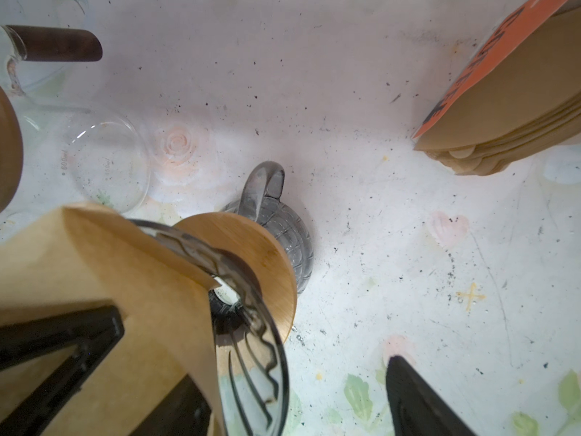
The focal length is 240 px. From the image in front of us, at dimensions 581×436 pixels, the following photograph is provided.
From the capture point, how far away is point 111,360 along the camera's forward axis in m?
0.102

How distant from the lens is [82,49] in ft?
0.733

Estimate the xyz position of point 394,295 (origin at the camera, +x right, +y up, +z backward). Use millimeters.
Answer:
(107, -75, -240)

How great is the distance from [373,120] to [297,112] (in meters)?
0.073

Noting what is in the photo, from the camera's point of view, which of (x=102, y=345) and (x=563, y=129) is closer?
(x=102, y=345)

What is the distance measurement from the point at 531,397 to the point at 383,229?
8.53 inches

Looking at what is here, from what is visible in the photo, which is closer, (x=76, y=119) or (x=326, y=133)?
(x=326, y=133)

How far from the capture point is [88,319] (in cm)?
9.2

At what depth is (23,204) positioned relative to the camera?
30.7 centimetres

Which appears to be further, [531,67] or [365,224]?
[365,224]

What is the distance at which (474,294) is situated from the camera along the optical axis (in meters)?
0.227

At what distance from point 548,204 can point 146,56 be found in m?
0.409

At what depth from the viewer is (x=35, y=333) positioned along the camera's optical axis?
79 mm

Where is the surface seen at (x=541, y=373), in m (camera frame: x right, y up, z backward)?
(0.248, -0.143, -0.221)

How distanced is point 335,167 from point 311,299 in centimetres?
13.1

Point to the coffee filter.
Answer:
[129,282]

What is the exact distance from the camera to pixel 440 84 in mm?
219

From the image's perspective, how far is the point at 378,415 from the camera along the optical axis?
0.827 ft
